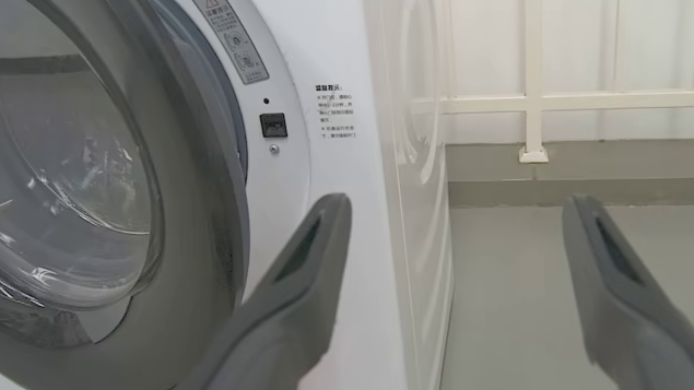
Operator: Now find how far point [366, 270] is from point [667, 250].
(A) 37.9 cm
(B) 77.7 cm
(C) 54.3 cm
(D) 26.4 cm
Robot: B
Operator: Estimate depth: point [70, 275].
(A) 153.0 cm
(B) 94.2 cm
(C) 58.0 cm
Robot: C
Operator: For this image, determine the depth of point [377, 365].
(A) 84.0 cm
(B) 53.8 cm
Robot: B
